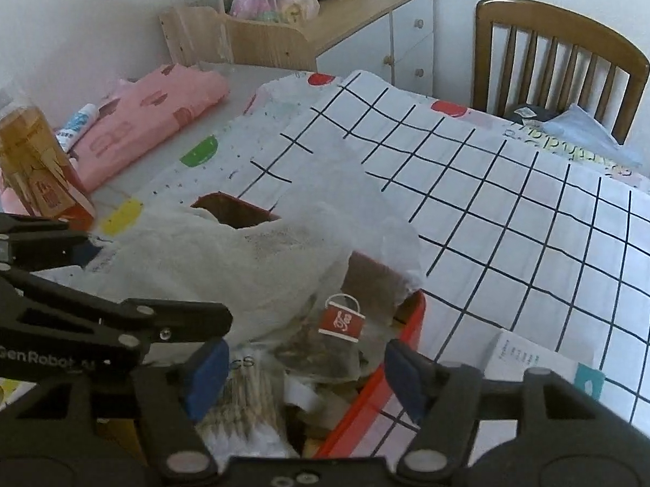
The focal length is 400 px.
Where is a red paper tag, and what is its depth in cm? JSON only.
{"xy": [339, 322], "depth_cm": 19.9}
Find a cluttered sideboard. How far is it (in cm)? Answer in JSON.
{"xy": [384, 36], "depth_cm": 71.7}
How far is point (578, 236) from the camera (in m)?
0.296
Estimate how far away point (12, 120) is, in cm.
28.3
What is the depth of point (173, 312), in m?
0.157
